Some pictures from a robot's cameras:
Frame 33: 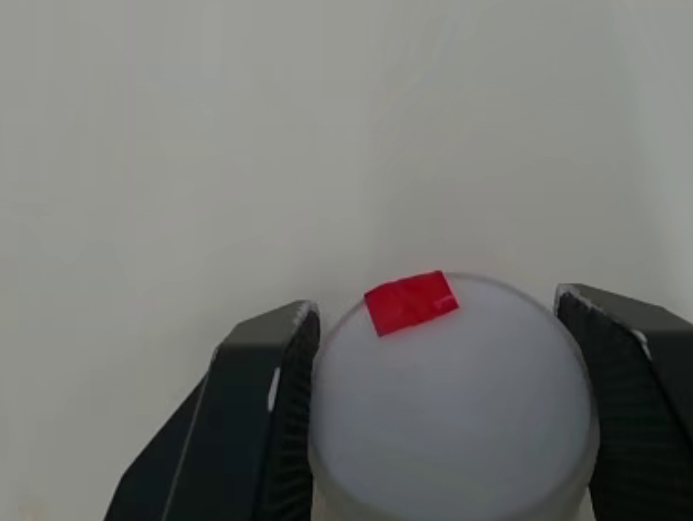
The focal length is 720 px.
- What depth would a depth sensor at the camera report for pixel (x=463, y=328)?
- About 0.09m
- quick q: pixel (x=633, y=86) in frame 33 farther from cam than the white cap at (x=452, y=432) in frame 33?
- Yep
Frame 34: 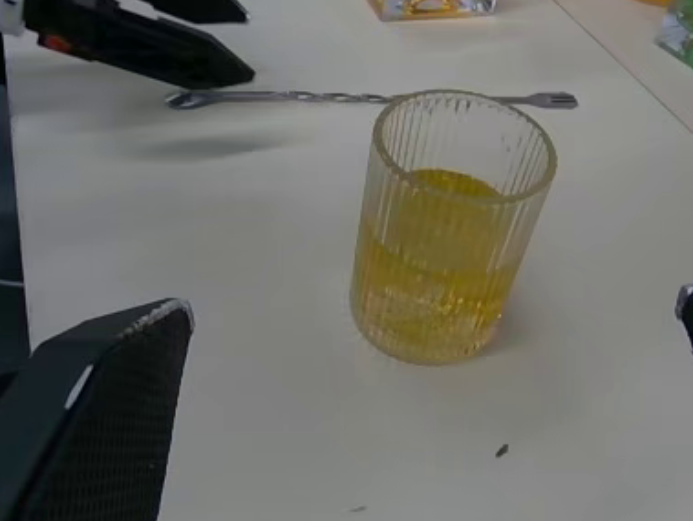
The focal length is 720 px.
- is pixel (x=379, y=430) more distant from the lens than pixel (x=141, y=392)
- Yep
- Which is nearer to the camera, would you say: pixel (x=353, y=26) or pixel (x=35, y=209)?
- Pixel (x=35, y=209)
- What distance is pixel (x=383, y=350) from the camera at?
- About 0.31m
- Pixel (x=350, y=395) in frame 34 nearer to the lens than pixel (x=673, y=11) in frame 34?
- Yep
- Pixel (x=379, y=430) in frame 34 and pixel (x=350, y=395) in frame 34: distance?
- About 0.02m
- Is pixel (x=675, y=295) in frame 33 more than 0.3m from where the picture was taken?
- Nope
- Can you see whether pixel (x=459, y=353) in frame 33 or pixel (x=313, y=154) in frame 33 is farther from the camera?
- Pixel (x=313, y=154) in frame 33
